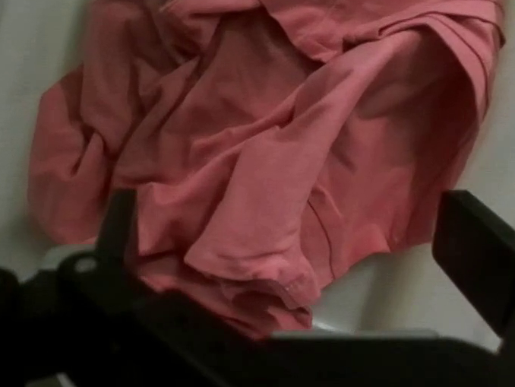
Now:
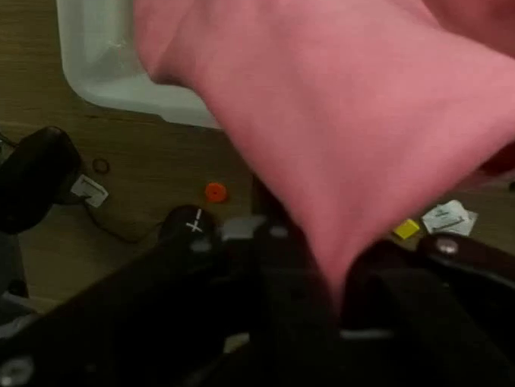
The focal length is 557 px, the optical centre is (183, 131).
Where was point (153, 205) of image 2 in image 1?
out of view
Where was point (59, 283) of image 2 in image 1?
out of view
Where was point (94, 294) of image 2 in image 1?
on the gripper
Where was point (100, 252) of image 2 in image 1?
out of view
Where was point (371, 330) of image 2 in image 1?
on the gripper
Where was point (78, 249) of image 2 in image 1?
out of view
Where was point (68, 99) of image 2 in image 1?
out of view
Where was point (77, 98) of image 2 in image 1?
out of view
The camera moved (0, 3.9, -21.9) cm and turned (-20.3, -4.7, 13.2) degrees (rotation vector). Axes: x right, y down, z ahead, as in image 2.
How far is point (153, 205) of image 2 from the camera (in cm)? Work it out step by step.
Same point in image 1: out of view, so can't triangulate
Estimated depth ≈ 101.6 cm
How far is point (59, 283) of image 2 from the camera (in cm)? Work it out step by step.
Same point in image 1: out of view, so can't triangulate
Estimated depth ≈ 118.2 cm
